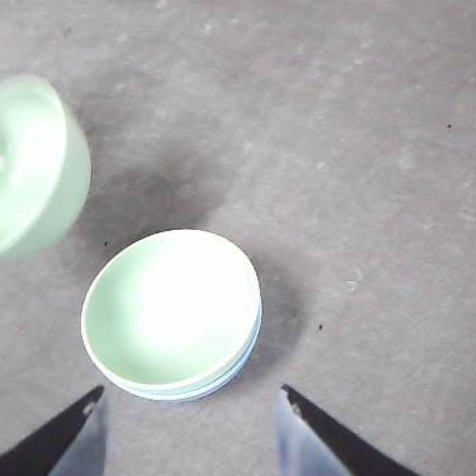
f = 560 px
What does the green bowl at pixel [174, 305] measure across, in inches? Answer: ~5.4 in
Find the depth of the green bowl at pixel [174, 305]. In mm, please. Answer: ~473 mm
